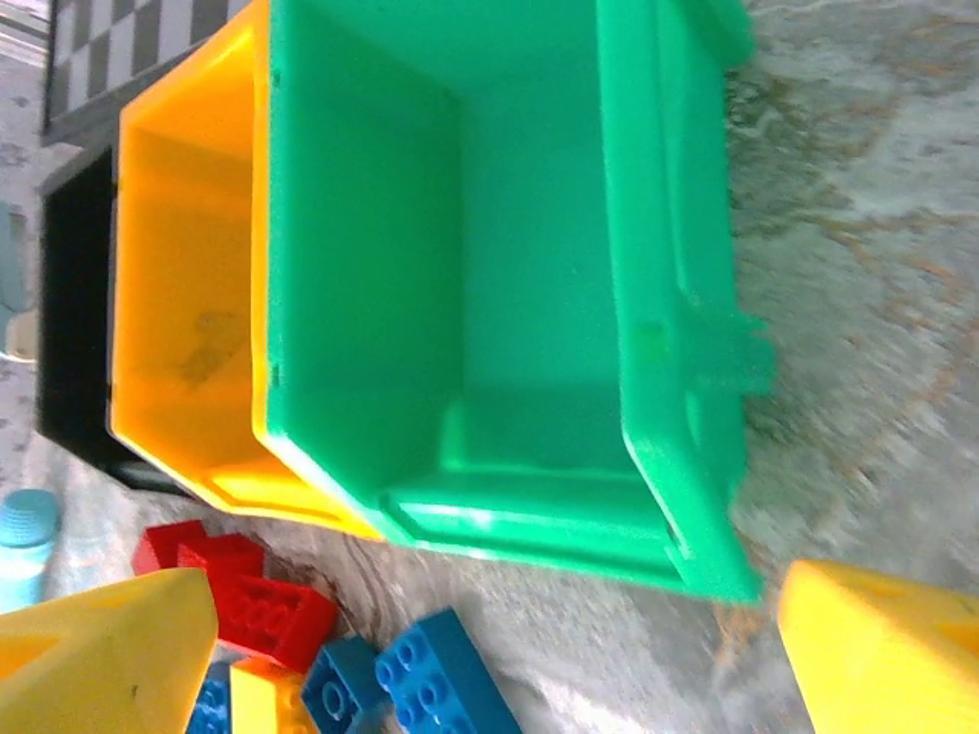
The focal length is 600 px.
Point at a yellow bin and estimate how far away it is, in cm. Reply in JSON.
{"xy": [169, 308], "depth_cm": 25.7}
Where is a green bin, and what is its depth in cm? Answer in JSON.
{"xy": [505, 308], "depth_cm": 21.4}
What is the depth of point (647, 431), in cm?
10.1
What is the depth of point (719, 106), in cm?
16.5
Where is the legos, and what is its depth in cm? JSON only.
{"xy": [429, 681], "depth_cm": 20.9}
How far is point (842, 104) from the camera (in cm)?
15.3
